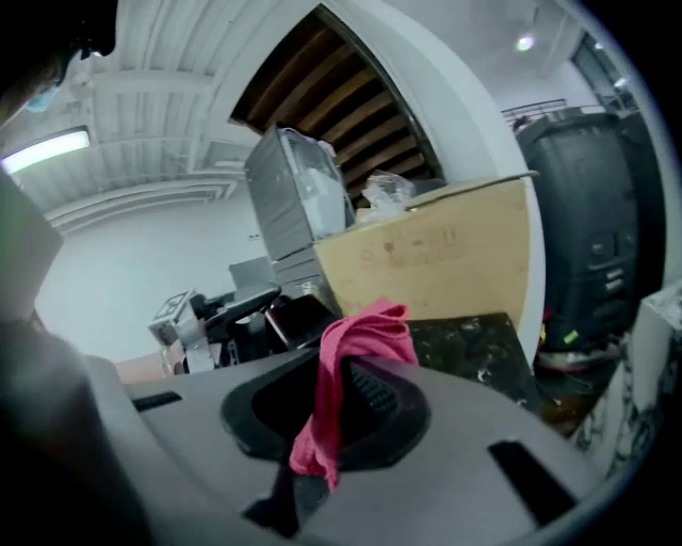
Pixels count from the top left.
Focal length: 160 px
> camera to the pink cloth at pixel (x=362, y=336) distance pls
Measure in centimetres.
10.4 cm
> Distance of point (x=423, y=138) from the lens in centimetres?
136.8 cm
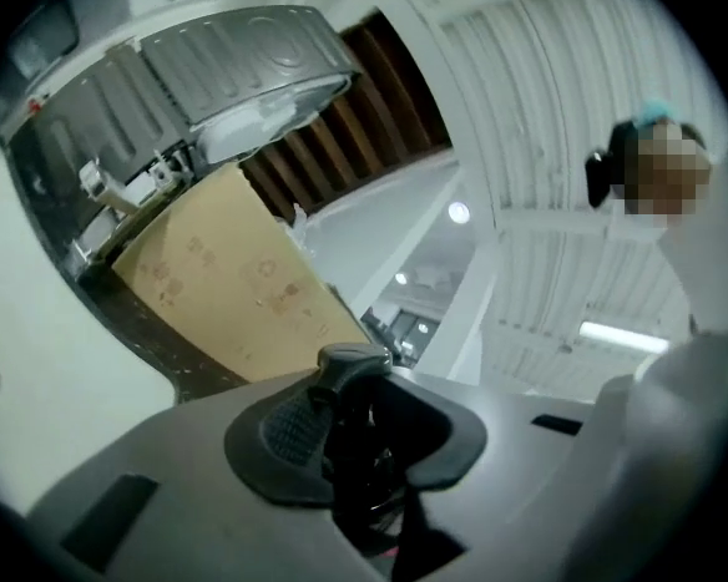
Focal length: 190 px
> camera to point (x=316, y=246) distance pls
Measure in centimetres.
142.6 cm
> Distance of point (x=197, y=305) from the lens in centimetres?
24.7 cm
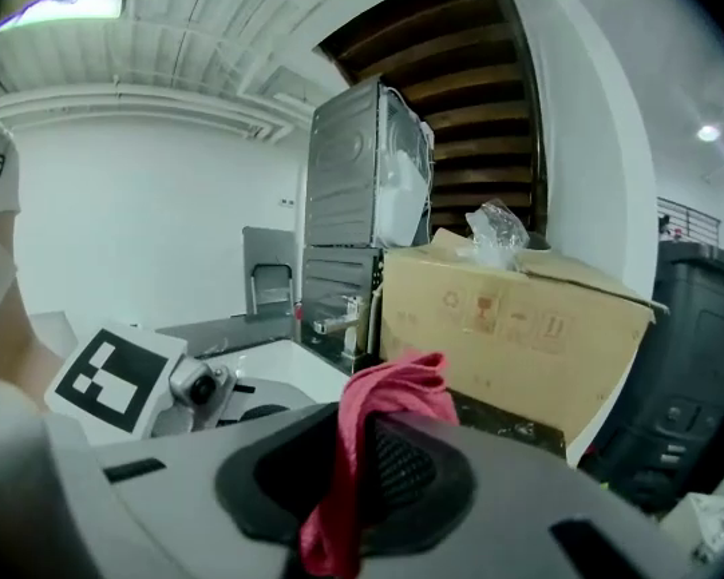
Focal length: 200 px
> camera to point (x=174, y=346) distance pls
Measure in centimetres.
9.9 cm
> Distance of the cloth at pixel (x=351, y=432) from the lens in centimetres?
9.1 cm
